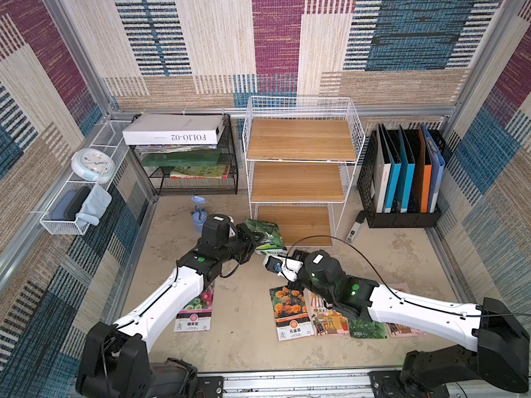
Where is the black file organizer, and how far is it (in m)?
(401, 170), 0.893 m
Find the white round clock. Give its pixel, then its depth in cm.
(94, 165), 76.3 cm
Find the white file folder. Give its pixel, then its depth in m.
(383, 165), 0.883 m
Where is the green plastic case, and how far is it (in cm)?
(211, 158), 101.5 cm
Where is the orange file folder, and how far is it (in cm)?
(425, 193), 97.5 cm
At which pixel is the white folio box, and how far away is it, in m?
(139, 127), 0.852 m
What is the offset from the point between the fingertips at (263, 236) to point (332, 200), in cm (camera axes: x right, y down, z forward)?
21.2, -11.2, 2.9
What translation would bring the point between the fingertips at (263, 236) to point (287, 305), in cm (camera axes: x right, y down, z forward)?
7.5, 23.0, 7.4
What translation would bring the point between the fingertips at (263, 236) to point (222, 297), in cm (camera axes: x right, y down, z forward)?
-14.3, 21.3, 10.3
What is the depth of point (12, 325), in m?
0.600
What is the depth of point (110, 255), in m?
0.964
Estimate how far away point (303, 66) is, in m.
0.854
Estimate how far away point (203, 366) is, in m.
0.795
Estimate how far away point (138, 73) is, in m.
0.859
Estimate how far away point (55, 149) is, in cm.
72.9
